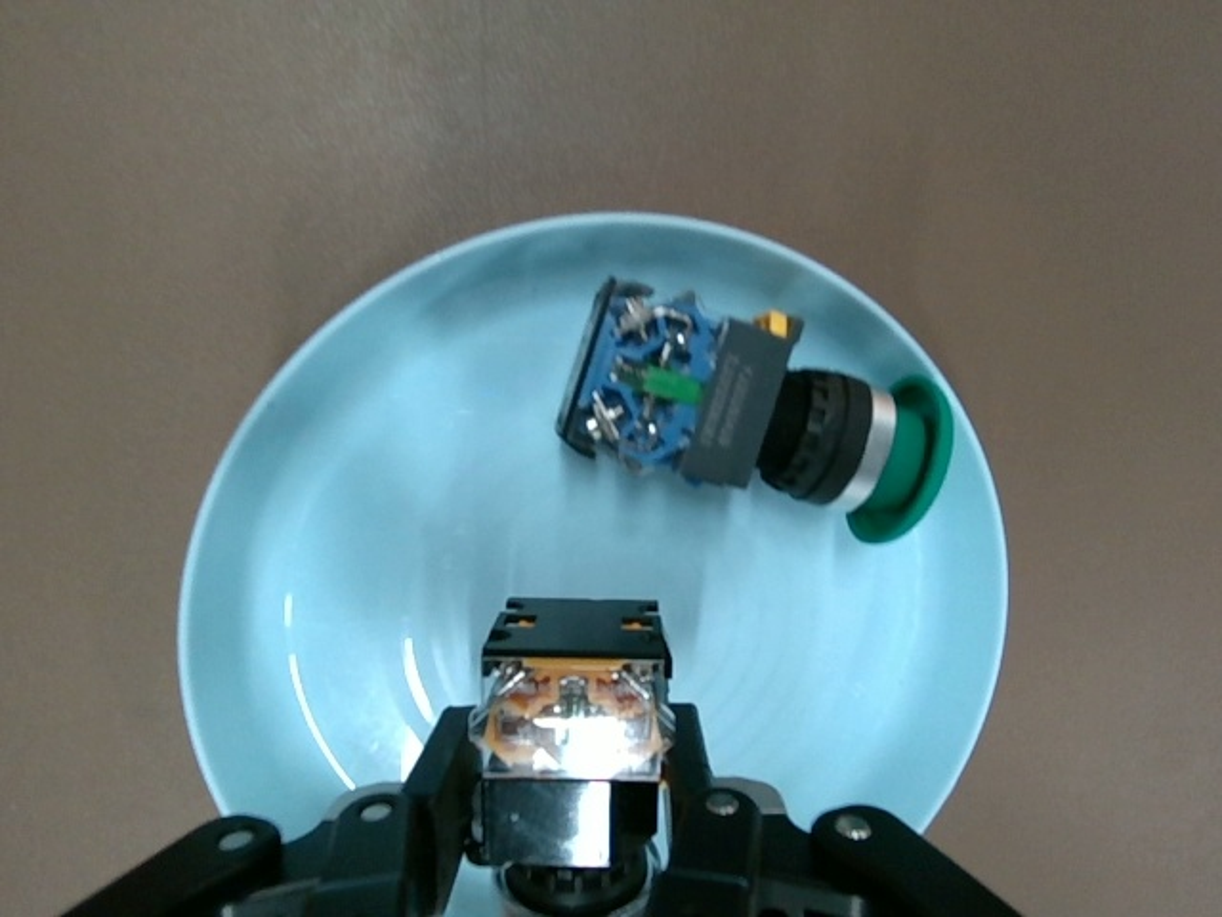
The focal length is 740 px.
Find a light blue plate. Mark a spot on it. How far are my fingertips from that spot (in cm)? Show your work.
Where the fingertips would meet: pixel (570, 746), depth ~ 16.4 cm
Light blue plate: pixel (396, 491), depth ~ 16.6 cm
Forward = object depth - fingertip depth = 16.6 - 16.4 = 0.2 cm
Right of the fingertips ~ -3.9 cm
Down from the fingertips ~ -5.7 cm
Straight-line distance = sqrt(forward**2 + right**2 + down**2) = sqrt(0.2**2 + (-3.9)**2 + (-5.7)**2) = 6.9 cm
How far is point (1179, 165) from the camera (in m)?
0.185
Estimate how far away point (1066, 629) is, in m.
0.203
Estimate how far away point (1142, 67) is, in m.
0.179
